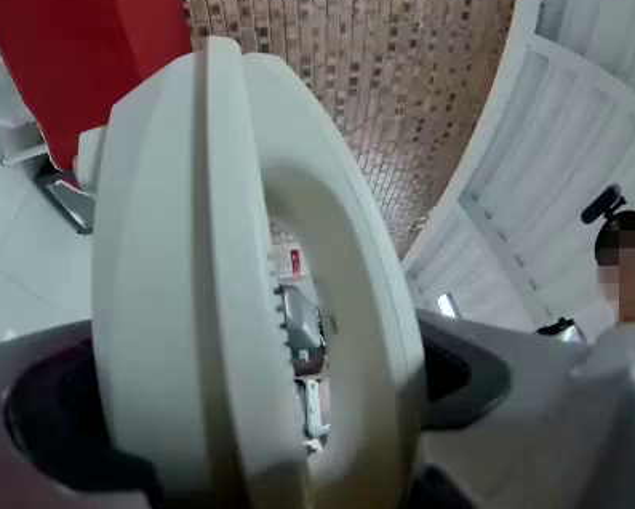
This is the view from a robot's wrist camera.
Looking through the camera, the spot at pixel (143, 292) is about 5 centimeters away.
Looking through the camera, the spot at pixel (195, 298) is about 6 centimeters away.
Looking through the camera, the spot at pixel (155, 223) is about 5 centimeters away.
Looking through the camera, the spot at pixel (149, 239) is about 5 centimeters away.
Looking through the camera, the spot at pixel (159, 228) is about 5 centimeters away.
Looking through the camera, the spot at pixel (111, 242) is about 5 centimeters away.
